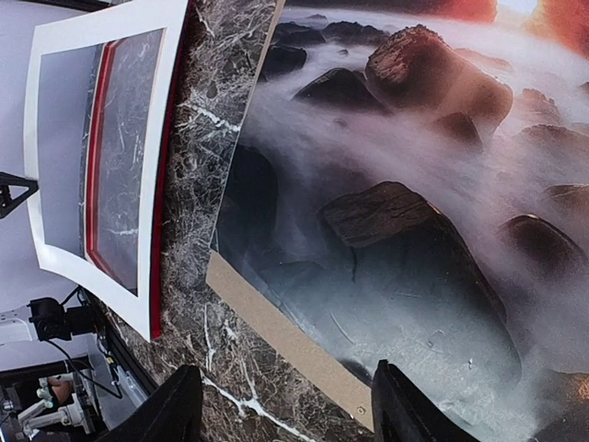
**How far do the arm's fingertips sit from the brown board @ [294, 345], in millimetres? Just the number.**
103

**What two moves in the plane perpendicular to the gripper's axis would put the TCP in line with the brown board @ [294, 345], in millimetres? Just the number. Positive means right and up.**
5, -68

